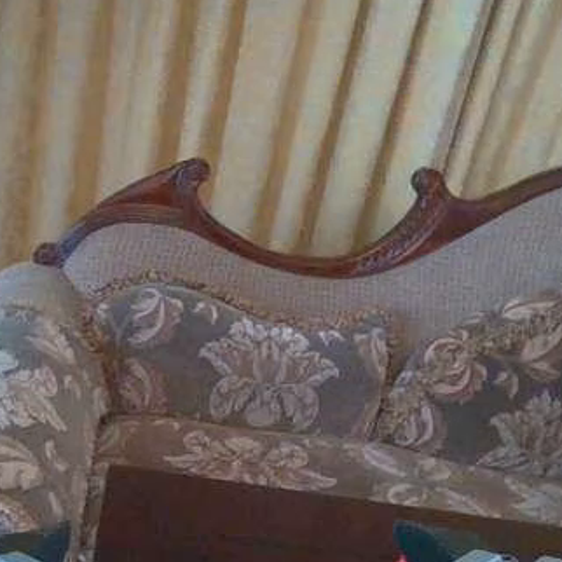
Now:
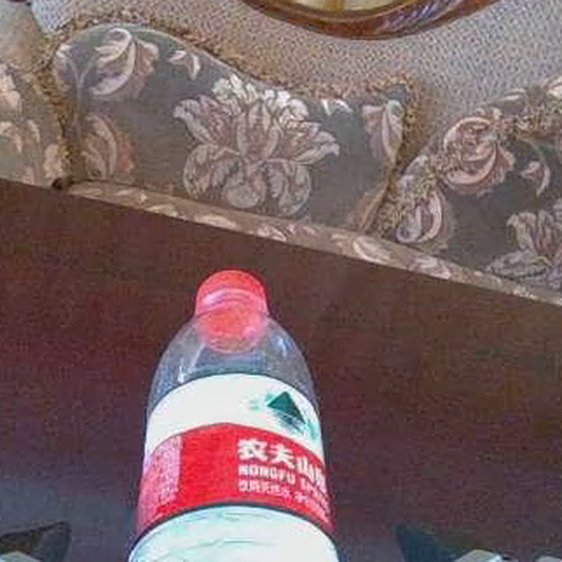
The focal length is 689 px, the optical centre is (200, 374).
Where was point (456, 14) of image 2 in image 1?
[414, 256]
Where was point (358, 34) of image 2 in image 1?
[337, 275]
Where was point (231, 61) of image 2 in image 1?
[241, 307]
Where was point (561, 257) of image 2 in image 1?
[539, 448]
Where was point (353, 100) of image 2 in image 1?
[344, 330]
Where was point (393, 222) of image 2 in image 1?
[391, 429]
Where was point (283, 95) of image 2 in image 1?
[287, 330]
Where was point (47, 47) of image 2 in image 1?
[88, 306]
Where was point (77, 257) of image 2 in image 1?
[280, 538]
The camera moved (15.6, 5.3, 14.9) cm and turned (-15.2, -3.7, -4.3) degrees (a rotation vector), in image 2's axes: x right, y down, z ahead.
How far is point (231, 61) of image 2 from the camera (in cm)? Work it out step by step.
Same point in image 1: (241, 307)
Lens distortion: small
With the camera's turn undone = (241, 307) rotated by (15.2, 3.7, 4.3) degrees = (303, 117)
Parallax in x = 303 - 231 = 72 px
Pixels from centre = 303 - 200 = 103 px
Depth = (focal length * move right - pixels from centre * move ahead) / parallax = (689 * 15.6 - 103 * 14.9) / 72 = (10748.4 - 1534.7) / 72 = 9213.7 / 72 = 128.0 cm
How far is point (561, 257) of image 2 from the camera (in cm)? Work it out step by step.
Same point in image 1: (539, 448)
Lens distortion: small
With the camera's turn undone = (539, 448) rotated by (15.2, 3.7, 4.3) degrees = (597, 292)
Parallax in x = 597 - 561 = 36 px
Pixels from centre = 597 - 200 = 397 px
Depth = (focal length * move right - pixels from centre * move ahead) / parallax = (689 * 15.6 - 397 * 14.9) / 36 = (10748.4 - 5915.3) / 36 = 4833.1 / 36 = 134.3 cm
